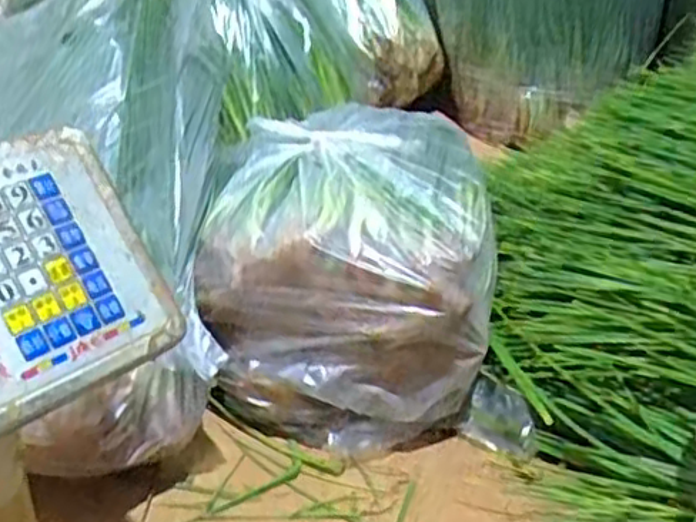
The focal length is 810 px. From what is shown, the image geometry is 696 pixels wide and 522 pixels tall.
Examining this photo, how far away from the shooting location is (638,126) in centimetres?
93.9

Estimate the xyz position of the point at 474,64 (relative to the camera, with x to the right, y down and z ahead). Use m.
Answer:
(0.213, -0.330, 1.376)

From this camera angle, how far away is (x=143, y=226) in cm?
71.4

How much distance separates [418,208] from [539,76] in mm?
668

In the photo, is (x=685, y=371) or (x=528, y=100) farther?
(x=528, y=100)

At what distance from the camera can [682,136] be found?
3.036ft

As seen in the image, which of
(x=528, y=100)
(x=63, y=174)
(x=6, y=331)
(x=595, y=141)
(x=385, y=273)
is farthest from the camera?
(x=528, y=100)

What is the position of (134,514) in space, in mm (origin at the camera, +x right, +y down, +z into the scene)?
(-196, 233, 744)

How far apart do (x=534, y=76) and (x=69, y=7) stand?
80.1cm

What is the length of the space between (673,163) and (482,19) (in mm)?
526

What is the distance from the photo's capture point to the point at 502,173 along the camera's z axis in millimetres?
1035

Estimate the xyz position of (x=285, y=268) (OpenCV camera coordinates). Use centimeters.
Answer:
(-5.6, 0.7, 73.9)

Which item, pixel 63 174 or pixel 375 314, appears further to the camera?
pixel 375 314

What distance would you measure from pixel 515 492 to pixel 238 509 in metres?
0.263

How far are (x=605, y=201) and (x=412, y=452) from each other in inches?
13.43

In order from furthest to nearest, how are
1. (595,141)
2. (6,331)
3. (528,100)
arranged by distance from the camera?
(528,100), (595,141), (6,331)

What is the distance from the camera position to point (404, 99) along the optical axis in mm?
1443

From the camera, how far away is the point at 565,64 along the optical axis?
4.252ft

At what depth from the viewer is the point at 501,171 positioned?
1.049 m

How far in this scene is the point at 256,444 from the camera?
2.696 feet

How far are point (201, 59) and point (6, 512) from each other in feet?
1.859

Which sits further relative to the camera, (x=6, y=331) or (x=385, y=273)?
(x=385, y=273)

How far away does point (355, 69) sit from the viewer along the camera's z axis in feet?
4.527
